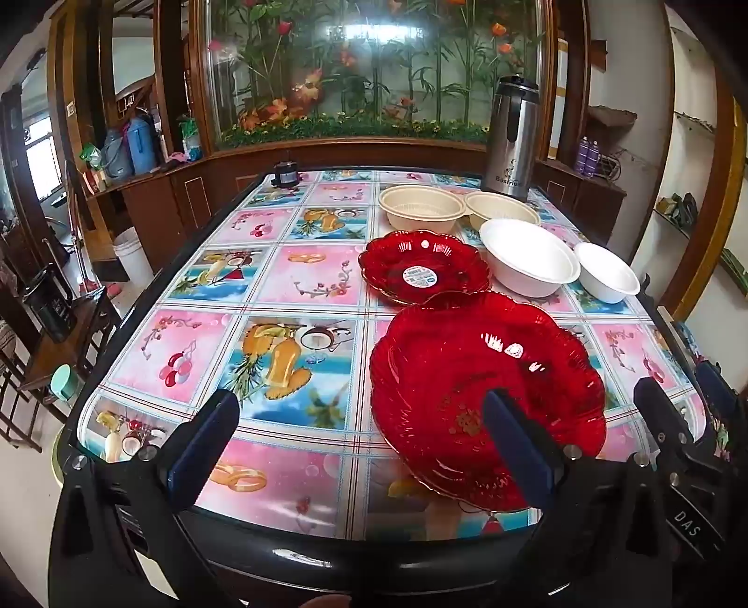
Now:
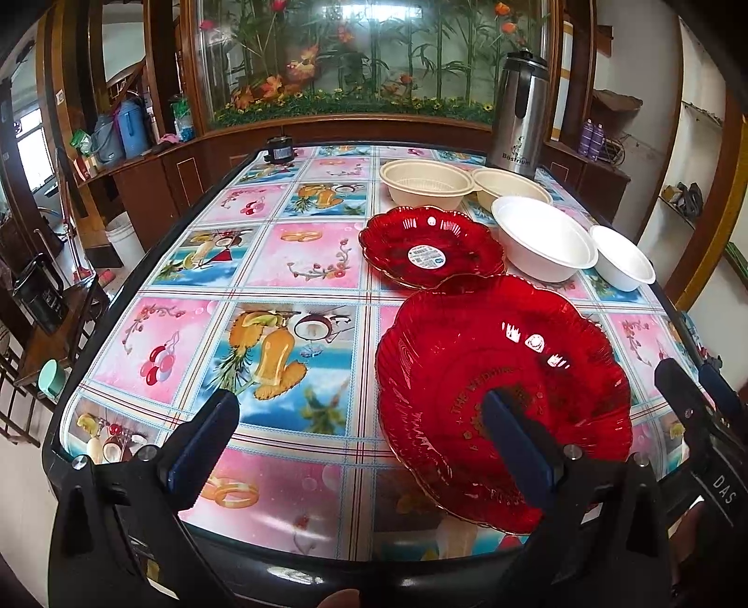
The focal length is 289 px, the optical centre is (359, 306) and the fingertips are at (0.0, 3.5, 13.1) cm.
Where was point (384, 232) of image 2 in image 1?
[381, 254]
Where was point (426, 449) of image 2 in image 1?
[415, 443]
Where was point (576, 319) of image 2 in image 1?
[555, 330]
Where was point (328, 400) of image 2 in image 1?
[330, 400]
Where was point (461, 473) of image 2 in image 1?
[448, 464]
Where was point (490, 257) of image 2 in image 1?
[477, 276]
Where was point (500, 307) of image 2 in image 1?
[483, 320]
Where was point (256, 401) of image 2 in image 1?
[266, 400]
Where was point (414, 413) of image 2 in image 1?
[404, 411]
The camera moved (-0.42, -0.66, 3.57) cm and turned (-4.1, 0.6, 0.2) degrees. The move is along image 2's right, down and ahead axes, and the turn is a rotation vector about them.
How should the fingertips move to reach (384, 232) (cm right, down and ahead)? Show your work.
Same point in image 1: (381, 254)
Lens distortion: small
Without the rotation = (381, 254) rotated by (4.1, -0.6, -0.2) degrees = (378, 232)
Disparity in x = 378 − 384 = -6 px, too small to triangulate
Estimated depth ≈ 32.8 cm
Right of the camera ≈ 2.9 cm
Down from the camera ≈ -8.7 cm
Offset = (right, down, depth) − fingertips = (2.9, -8.7, 32.8) − (0.0, 3.5, 13.1) = (2.9, -12.2, 19.7) cm
Between the fingers? no
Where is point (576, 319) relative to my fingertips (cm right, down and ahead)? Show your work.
Same point in image 1: (555, 330)
Lens distortion: too large to triangulate
Estimated depth ≈ 20.5 cm
Right of the camera ≈ 19.5 cm
Down from the camera ≈ 1.1 cm
Offset = (right, down, depth) − fingertips = (19.5, 1.1, 20.5) − (0.0, 3.5, 13.1) = (19.5, -2.4, 7.4) cm
Between the fingers? no
